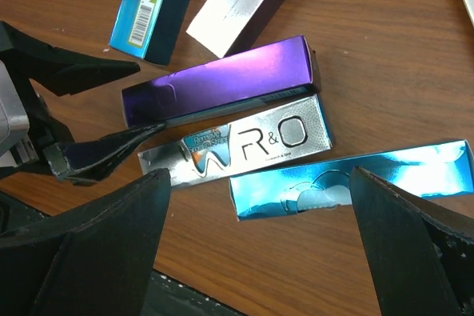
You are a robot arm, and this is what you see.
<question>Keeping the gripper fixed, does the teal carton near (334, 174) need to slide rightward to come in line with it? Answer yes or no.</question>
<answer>no</answer>
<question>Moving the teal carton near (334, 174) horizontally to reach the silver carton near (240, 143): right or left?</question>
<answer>left</answer>
